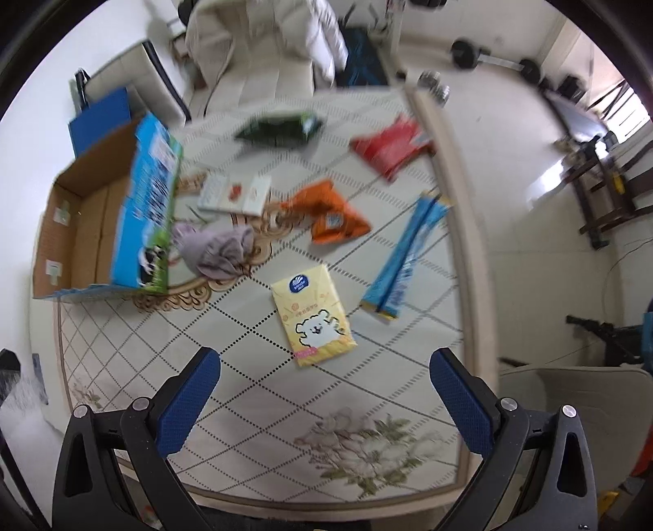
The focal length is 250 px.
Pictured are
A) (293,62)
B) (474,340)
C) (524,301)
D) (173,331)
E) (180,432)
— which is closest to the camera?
(180,432)

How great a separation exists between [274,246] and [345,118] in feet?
0.775

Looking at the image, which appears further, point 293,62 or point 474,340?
point 293,62

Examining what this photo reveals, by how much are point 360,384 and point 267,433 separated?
0.145 m

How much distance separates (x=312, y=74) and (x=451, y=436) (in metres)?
1.121

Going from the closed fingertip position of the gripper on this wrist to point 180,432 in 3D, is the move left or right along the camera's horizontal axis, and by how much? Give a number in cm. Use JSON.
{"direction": "left", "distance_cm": 5.6}

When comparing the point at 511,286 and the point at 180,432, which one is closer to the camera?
the point at 180,432

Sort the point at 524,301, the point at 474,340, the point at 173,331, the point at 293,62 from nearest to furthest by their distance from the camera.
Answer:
the point at 474,340 < the point at 173,331 < the point at 293,62 < the point at 524,301

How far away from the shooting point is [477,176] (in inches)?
41.60

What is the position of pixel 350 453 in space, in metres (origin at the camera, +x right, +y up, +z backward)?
(0.035, -0.235, -0.275)

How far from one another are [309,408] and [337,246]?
21.0 cm

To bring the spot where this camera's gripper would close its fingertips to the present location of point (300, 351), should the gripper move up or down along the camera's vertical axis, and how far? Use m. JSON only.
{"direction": "down", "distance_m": 0.052}

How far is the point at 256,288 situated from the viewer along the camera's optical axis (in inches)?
12.39

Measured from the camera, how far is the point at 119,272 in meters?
0.221

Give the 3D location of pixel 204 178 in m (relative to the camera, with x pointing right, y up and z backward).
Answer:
(-0.191, 0.158, -0.345)

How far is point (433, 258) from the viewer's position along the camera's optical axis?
30.3cm

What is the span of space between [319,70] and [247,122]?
75.4 cm

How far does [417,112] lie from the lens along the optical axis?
0.336 meters

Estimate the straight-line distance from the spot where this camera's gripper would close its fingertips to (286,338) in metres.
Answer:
0.185

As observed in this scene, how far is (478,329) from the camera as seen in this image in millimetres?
284

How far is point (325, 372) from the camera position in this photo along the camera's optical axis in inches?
11.58

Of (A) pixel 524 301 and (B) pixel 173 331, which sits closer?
(B) pixel 173 331

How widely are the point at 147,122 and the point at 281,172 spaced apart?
0.229m

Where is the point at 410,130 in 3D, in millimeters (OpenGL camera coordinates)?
(134, 227, -325)

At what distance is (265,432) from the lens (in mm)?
287

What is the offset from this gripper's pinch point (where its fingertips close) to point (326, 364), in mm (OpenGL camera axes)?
(2, -70, -166)

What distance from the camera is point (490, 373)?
27.6 centimetres
